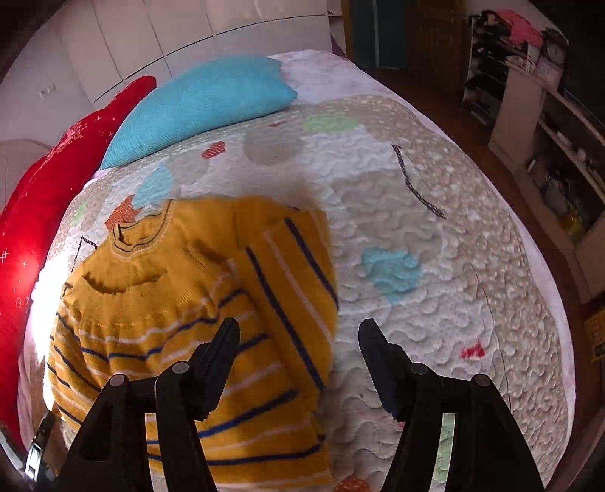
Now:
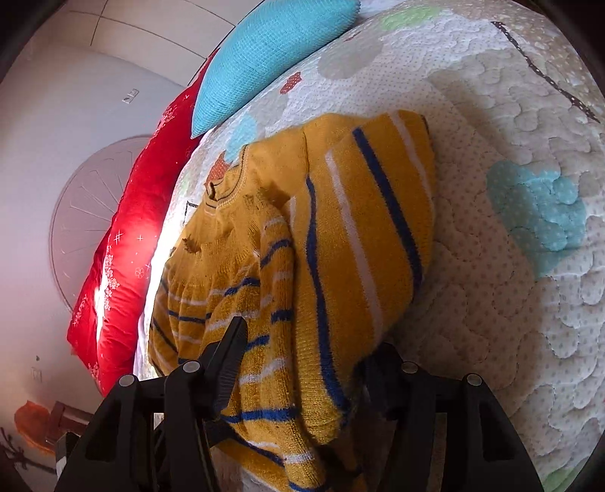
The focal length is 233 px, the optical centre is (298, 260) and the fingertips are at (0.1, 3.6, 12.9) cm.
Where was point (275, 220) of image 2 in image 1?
[226, 274]
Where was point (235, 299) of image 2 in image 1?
[191, 333]
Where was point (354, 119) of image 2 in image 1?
[277, 207]
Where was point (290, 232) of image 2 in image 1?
[237, 284]
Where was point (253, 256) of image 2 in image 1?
[198, 301]
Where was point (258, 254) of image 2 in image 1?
[207, 300]
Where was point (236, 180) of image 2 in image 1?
[156, 231]
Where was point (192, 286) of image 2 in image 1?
[118, 325]
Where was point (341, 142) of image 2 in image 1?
[276, 226]
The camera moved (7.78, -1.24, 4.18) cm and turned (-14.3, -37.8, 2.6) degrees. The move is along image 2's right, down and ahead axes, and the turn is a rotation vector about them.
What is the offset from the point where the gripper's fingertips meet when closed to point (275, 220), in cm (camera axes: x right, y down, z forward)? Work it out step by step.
In image 1: (226, 274)
Lens distortion: small
Corrected for the turn = (226, 274) rotated by (14.3, 37.8, -2.6) degrees = (386, 212)
Disparity in x = 386 - 275 = 111 px
Pixels from centre = 386 - 298 = 88 px
Depth = (focal length * move right - pixels from centre * move ahead) / disparity = (233 * 7.78 - 88 * 4.18) / 111 = (1812.74 - 367.84) / 111 = 1444.9 / 111 = 13.0 cm
Right of the camera = (x - centre x) * depth / focal length = (275 - 298) * 13.0 / 233 = -1.3 cm
Down from the camera = (y - centre y) * depth / focal length = (220 - 260) * 13.0 / 233 = -2.2 cm
Offset = (right, down, depth) - fingertips = (-1.3, -2.2, 13.0) - (0.1, 3.6, 12.9) = (-1.4, -5.8, 0.1) cm
Between the fingers? no
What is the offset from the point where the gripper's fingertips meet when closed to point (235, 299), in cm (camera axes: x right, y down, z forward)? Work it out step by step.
In image 1: (191, 333)
Lens distortion: too large to triangulate
Depth by eye ≈ 13.8 cm
Right of the camera ≈ -3.9 cm
Down from the camera ≈ 2.3 cm
Offset = (right, down, depth) - fingertips = (-3.9, 2.3, 13.8) - (0.1, 3.6, 12.9) = (-4.0, -1.3, 0.9) cm
Between the fingers? maybe
